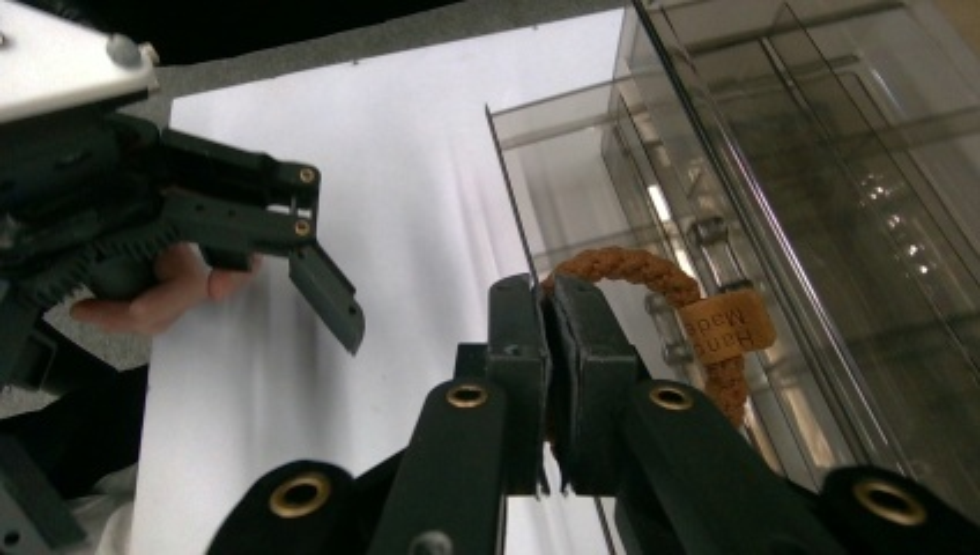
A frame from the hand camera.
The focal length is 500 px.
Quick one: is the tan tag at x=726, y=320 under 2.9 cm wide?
Yes
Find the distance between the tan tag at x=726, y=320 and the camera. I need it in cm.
8.9 cm
